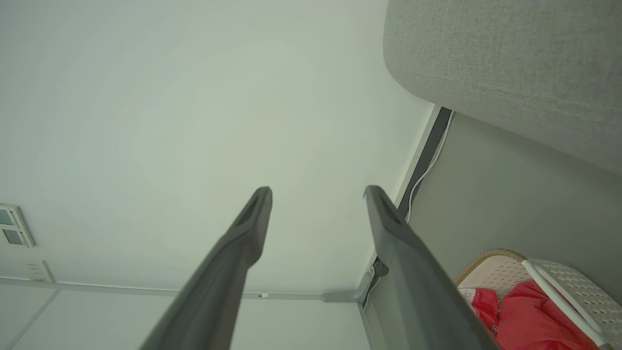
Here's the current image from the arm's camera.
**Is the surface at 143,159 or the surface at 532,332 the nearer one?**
Between the surface at 143,159 and the surface at 532,332, the one that comes first in depth is the surface at 532,332.

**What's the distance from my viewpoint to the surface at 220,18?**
The estimated depth of the surface at 220,18 from the camera is 50.7 centimeters.

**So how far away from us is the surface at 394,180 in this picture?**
From the lens, the surface at 394,180 is about 79.4 centimeters away.

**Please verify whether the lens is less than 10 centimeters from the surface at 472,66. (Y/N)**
N

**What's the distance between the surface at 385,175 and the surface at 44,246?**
Measured point to point, the surface at 385,175 and the surface at 44,246 are 117.1 centimeters apart.

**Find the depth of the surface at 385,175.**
From the viewpoint of this photo, the surface at 385,175 is 78.0 centimeters away.

